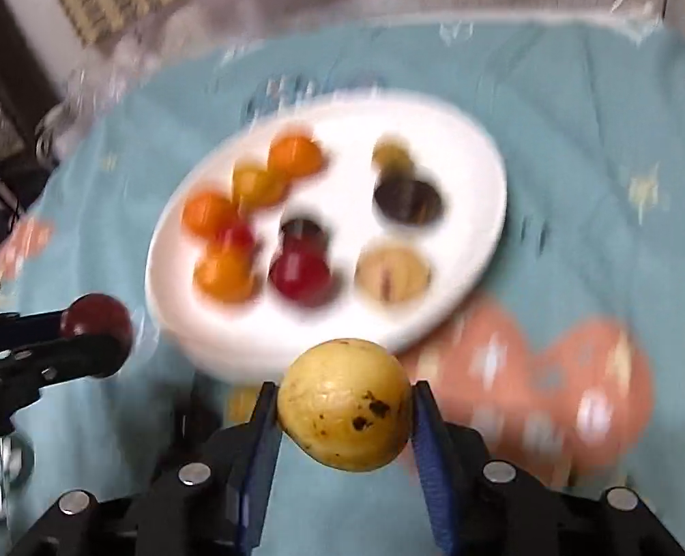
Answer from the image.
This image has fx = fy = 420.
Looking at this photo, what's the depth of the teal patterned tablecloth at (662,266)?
Approximately 19.1 centimeters.
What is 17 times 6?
17 times 6 is 102.
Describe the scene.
A gripper holds a round yellow fruit-like object with dark spots above a table covered by a teal patterned cloth. Behind it is a white plate with small orange, yellow, red and dark round items. Another gripper at the left holds a dark red round object.
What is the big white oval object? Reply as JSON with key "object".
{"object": "plate"}
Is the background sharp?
No, the background looks blurry.
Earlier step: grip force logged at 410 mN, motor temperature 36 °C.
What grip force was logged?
410 mN
